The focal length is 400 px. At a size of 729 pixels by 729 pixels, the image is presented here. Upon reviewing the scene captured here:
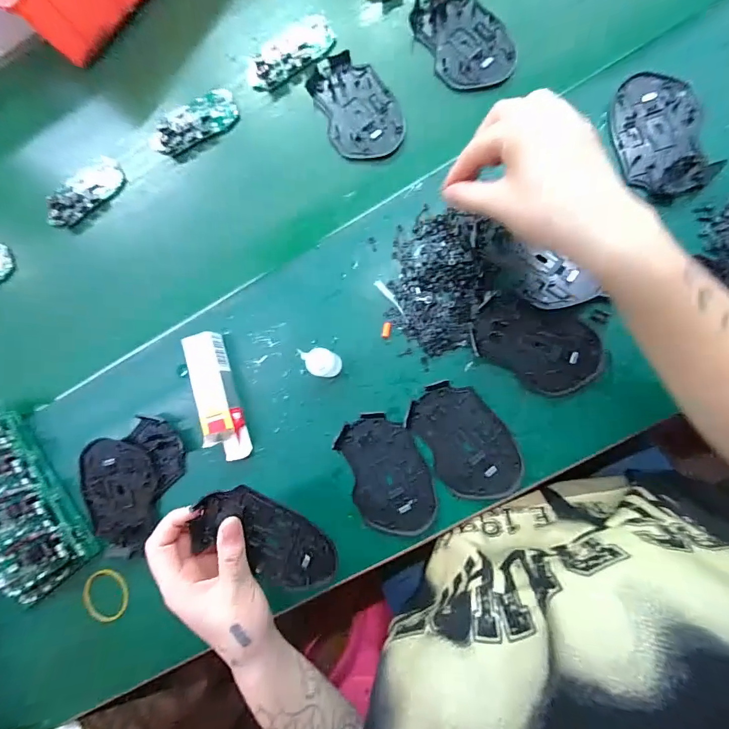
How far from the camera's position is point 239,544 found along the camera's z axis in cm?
29.5

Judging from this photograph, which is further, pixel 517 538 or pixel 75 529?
pixel 75 529

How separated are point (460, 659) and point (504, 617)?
0.040 meters

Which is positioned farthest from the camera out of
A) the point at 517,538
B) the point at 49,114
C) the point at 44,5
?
the point at 49,114

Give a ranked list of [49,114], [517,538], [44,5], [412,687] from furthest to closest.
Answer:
[49,114] > [44,5] > [517,538] > [412,687]

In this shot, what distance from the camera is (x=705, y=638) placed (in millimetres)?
178

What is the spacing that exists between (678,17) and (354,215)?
33.7 cm

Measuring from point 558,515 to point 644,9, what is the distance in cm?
46.9

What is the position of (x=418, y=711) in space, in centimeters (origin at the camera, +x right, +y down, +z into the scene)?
(3.0, 19.0, 21.7)

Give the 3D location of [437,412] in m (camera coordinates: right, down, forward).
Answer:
(0.068, 0.045, 0.367)

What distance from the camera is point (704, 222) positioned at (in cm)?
34.5

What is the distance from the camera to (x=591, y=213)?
0.803 feet

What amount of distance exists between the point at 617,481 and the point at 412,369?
0.781 ft

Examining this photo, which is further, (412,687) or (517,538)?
(517,538)

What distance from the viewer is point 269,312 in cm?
40.6

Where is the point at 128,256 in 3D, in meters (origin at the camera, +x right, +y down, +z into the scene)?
(-0.292, -0.133, 0.490)

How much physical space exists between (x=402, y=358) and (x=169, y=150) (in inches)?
13.42

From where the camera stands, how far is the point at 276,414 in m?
0.391

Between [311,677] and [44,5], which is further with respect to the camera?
[44,5]

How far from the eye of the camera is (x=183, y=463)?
39.7 cm

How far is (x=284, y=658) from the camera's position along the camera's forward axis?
0.334m

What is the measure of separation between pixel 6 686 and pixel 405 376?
0.579m

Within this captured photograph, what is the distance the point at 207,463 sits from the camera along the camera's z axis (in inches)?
15.67
